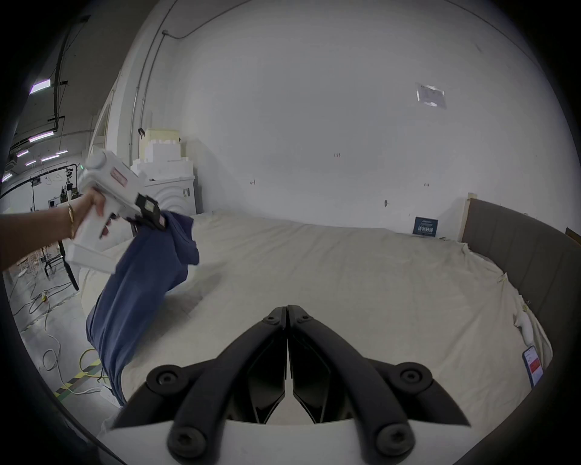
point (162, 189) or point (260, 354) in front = point (260, 354)
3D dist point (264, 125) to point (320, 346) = 1.371 meters
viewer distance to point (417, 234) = 0.947 meters
